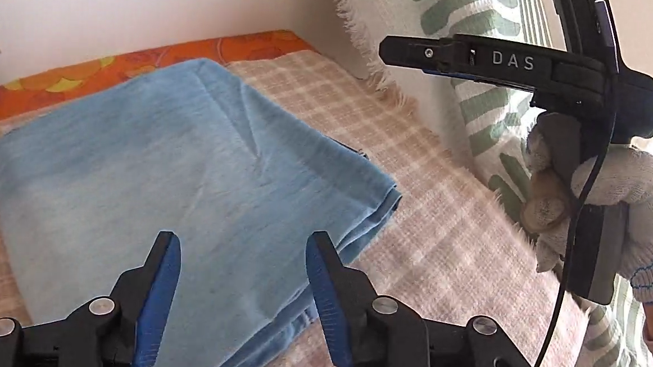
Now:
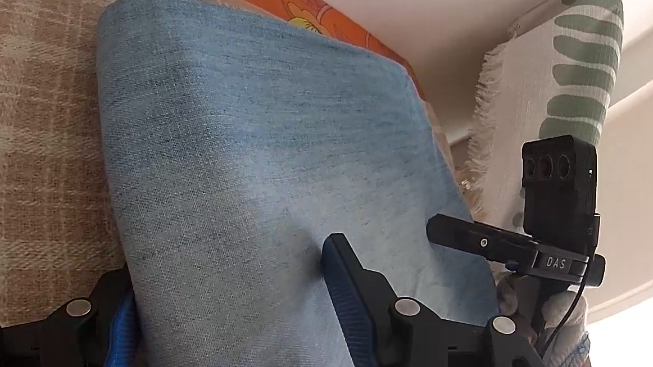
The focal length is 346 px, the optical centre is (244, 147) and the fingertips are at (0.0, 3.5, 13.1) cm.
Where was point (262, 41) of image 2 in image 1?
[62, 119]
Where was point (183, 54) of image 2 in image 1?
[9, 158]
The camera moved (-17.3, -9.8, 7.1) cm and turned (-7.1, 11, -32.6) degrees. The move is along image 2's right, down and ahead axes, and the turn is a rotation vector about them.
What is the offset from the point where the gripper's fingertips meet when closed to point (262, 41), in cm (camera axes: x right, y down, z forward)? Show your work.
In image 1: (62, 119)
Lens distortion: too large to triangulate
Depth by eye ≈ 14.5 cm
Right of the camera ≈ 0.8 cm
Down from the camera ≈ -4.6 cm
From the fingertips = (right, down, depth) - fingertips = (0.8, -4.6, 14.5) - (0.0, 3.5, 13.1) = (0.8, -8.1, 1.4) cm
Between the fingers? no
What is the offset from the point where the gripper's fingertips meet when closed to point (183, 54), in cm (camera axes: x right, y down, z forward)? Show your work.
In image 1: (9, 158)
Lens distortion: too large to triangulate
Depth by eye ≈ 11.2 cm
Right of the camera = (x - centre x) · depth / focal length = (183 - 244) · 11.2 / 346 = -2.0 cm
Down from the camera = (y - centre y) · depth / focal length = (54 - 147) · 11.2 / 346 = -3.0 cm
From the fingertips = (right, down, depth) - fingertips = (-2.0, -3.0, 11.2) - (0.0, 3.5, 13.1) = (-2.0, -6.5, -1.9) cm
Between the fingers? no
